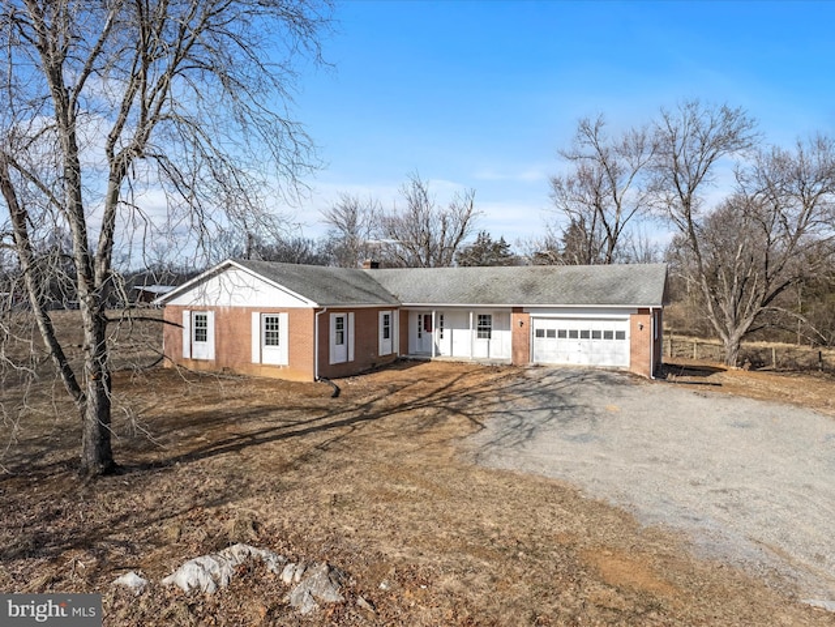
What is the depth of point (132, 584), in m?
5.488
